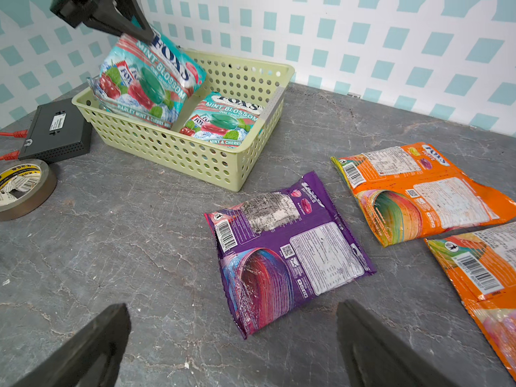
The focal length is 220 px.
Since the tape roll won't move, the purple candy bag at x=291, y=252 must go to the left in the image to meet it.
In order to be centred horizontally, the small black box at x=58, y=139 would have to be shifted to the right.
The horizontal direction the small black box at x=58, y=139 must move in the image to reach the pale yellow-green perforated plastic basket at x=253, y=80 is right.
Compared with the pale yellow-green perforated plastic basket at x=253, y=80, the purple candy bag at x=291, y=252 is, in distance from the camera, closer.
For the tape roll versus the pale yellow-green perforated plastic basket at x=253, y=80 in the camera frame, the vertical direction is down.
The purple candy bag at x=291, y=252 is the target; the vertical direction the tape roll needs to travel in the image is down.
